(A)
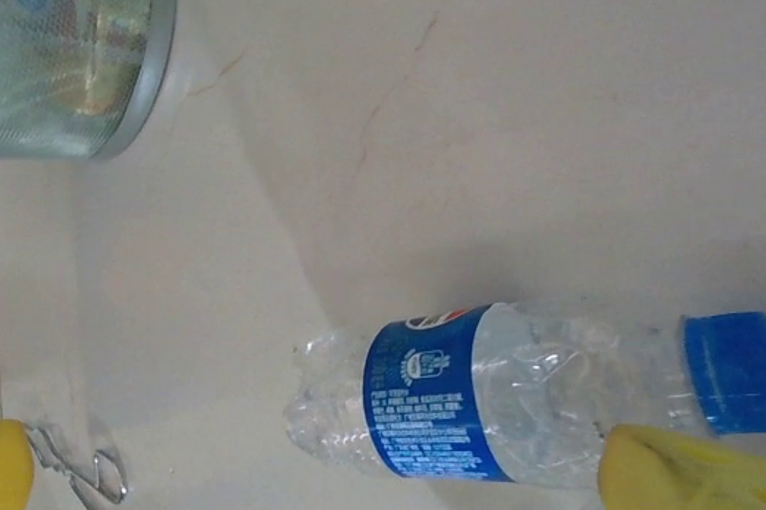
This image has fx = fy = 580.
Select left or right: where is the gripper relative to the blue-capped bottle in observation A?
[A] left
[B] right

A

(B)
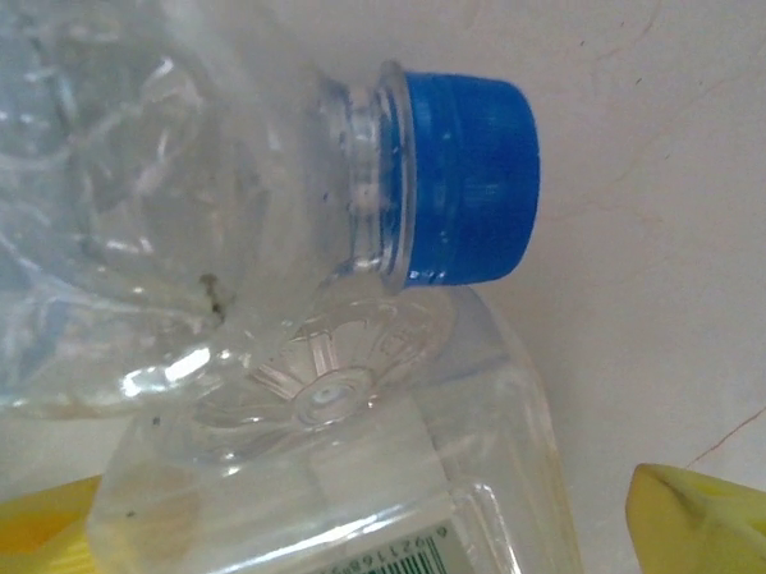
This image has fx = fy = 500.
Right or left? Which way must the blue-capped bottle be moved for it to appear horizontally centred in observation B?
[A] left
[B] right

B

